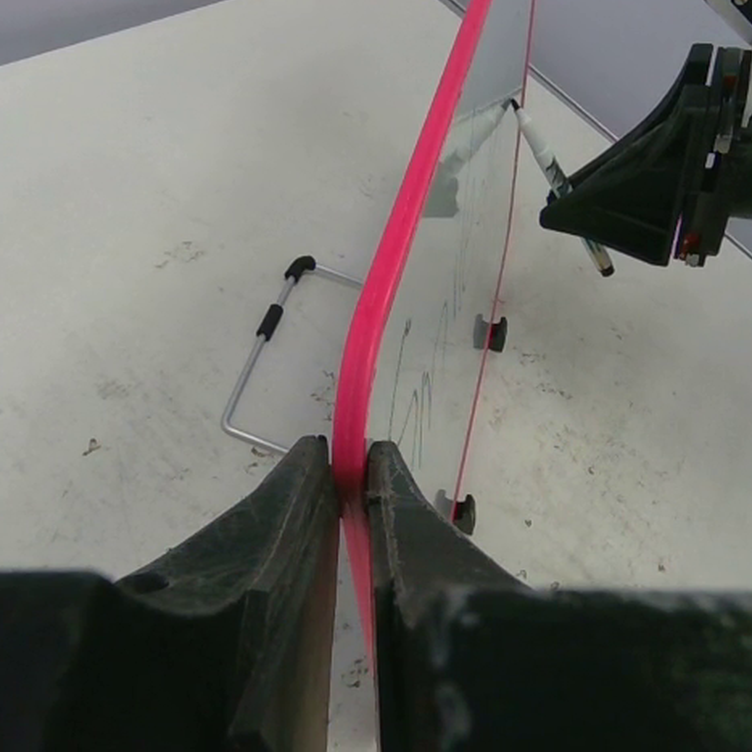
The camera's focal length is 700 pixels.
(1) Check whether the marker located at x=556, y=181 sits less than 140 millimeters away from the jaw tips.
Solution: Nope
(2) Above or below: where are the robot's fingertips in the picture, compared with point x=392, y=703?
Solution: Above
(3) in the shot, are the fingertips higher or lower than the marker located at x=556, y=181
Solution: Lower
